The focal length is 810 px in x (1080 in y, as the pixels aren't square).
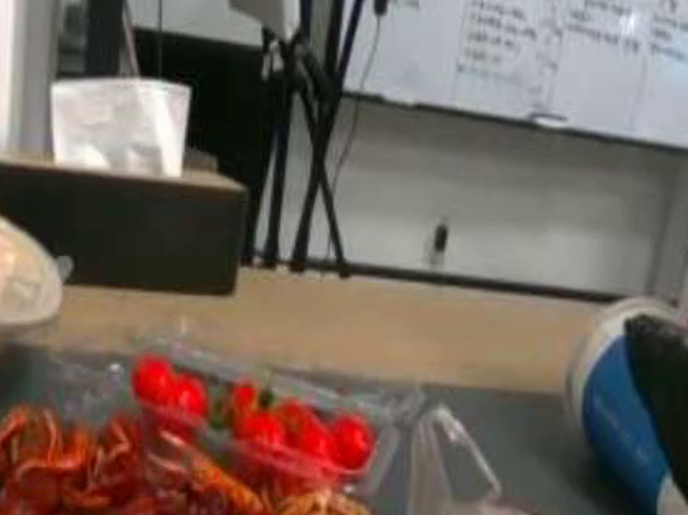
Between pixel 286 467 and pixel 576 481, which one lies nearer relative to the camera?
pixel 286 467

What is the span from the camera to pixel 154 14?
255.0 centimetres

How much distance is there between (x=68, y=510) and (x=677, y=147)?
3.082 meters

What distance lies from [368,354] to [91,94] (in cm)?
30.5

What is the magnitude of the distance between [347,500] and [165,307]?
0.337 meters

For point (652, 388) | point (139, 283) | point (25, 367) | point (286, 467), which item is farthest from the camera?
point (139, 283)

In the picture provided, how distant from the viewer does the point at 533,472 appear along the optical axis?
1.778 feet

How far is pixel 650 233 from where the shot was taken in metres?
3.462

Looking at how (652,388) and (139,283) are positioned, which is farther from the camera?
(139,283)

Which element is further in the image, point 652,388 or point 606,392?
point 606,392

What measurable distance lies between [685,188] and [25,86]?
3147 millimetres

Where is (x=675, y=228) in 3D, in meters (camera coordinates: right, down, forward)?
(1.317, -0.082, 3.495)

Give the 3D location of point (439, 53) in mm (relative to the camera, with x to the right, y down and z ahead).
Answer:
(297, -496, 2724)

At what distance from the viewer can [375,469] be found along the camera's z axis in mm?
433

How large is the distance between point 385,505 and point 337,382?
14.8 centimetres

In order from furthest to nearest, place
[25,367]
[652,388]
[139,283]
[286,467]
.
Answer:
[139,283] → [25,367] → [286,467] → [652,388]

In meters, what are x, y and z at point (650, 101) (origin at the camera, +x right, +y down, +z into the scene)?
(1.056, -0.407, 3.034)

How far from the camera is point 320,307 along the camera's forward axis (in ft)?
2.541

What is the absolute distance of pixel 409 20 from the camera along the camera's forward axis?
2670mm

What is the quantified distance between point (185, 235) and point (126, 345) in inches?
5.60

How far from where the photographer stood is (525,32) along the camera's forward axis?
110.85 inches

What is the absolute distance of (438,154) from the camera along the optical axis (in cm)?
307.5

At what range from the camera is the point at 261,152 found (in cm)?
264.0
